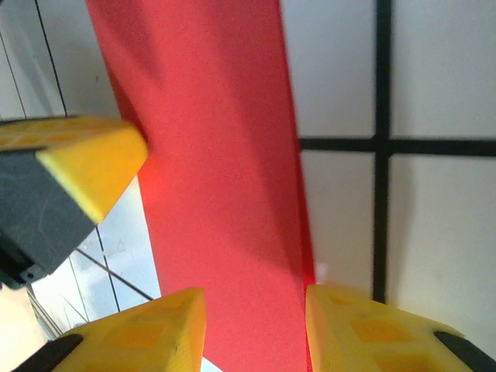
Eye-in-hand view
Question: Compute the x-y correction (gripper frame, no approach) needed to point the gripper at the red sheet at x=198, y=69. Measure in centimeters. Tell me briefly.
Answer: Move 2 centimeters left and 6 centimeters up.

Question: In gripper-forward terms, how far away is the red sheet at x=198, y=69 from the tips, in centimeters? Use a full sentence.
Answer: Moving straight along its axis, the tool tip reaches the level of the red sheet at x=198, y=69 after 4 centimeters.

